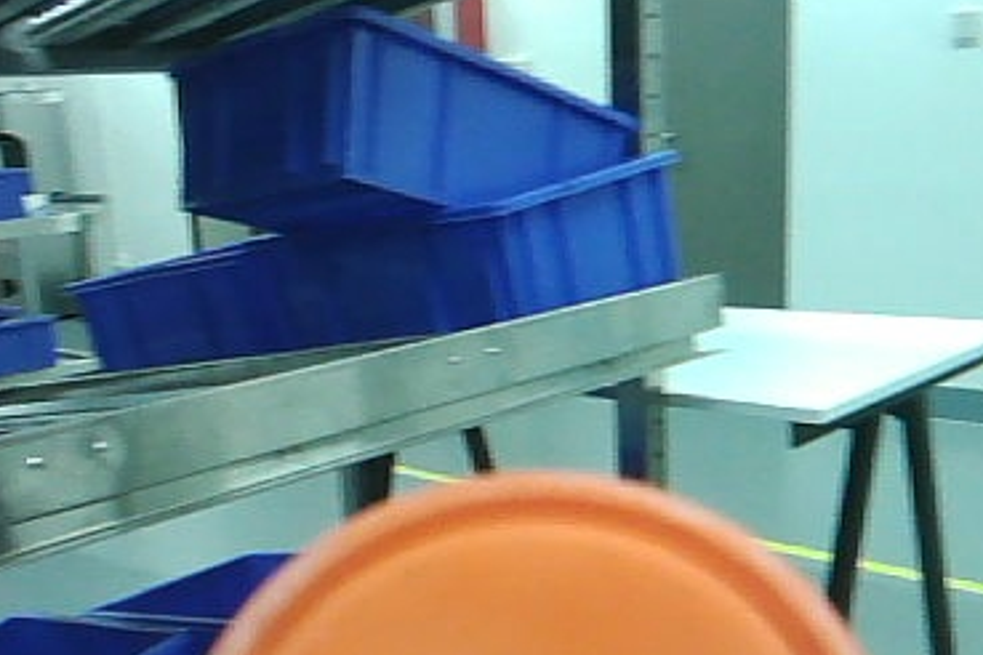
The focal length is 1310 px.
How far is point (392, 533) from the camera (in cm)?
9.0
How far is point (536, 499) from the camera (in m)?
0.09
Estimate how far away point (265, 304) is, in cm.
148.0
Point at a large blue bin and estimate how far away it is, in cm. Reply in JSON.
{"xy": [347, 115], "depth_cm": 127.4}
